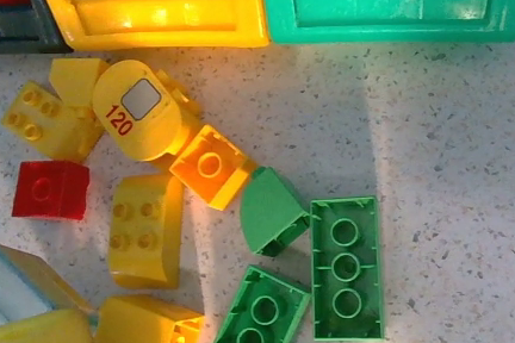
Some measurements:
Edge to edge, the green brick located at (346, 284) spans 3.1cm.
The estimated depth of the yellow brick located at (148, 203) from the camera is 24.3cm.
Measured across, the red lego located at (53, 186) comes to 3.7cm.
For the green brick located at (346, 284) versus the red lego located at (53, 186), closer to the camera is the green brick.
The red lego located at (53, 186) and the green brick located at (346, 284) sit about 17.0cm from each other.
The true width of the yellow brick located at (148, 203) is 3.5cm.
